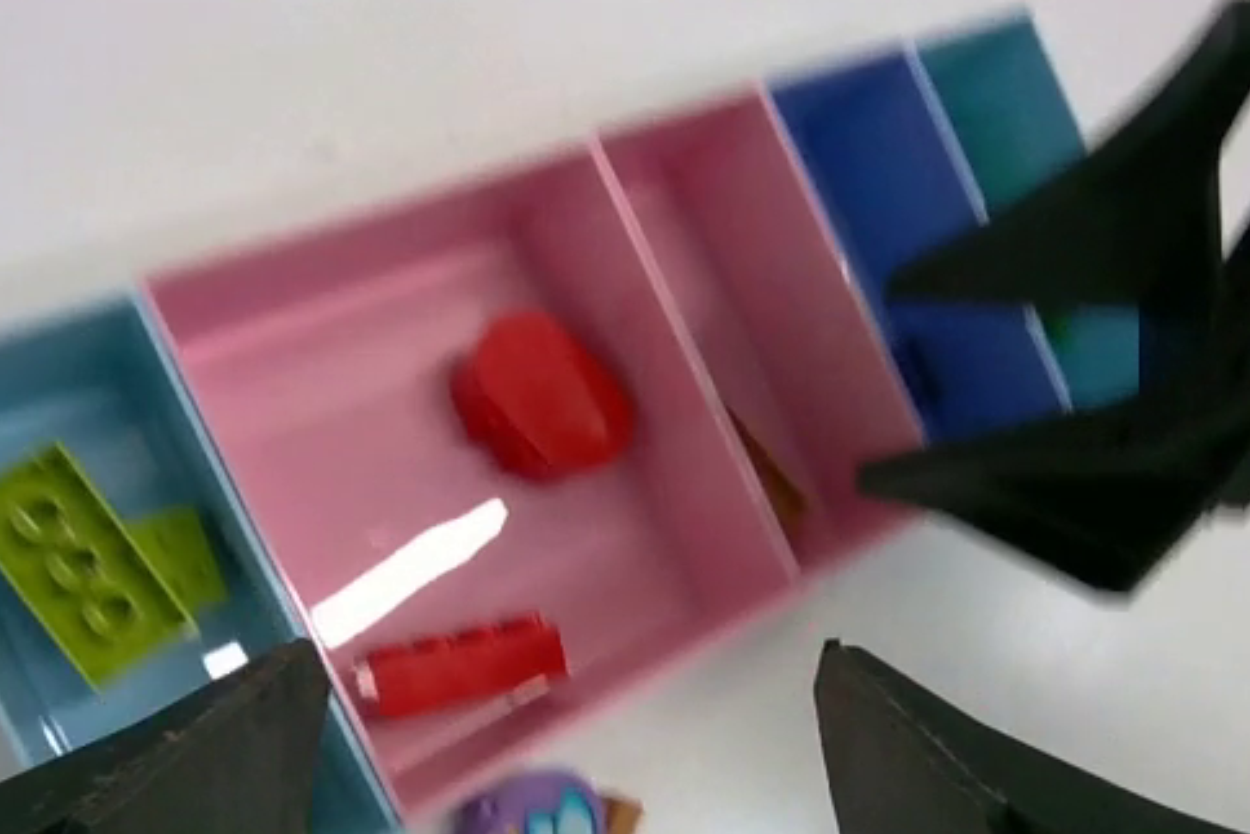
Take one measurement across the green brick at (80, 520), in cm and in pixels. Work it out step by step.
True span: about 6.3 cm
Endpoints: (31, 454), (172, 642)
Span in pixels = sqrt((172 - 31)^2 + (642 - 454)^2) = 235 px
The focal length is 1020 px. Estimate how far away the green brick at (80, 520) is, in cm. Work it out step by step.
Depth = focal length * true span / span in pixels = 1020 * 6.3 / 235 = 27.3 cm
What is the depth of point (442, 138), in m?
0.386
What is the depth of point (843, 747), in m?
0.133
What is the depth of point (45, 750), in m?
0.273
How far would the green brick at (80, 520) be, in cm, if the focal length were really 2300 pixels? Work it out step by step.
Depth = focal length * true span / span in pixels = 2300 * 6.3 / 235 = 61.7 cm
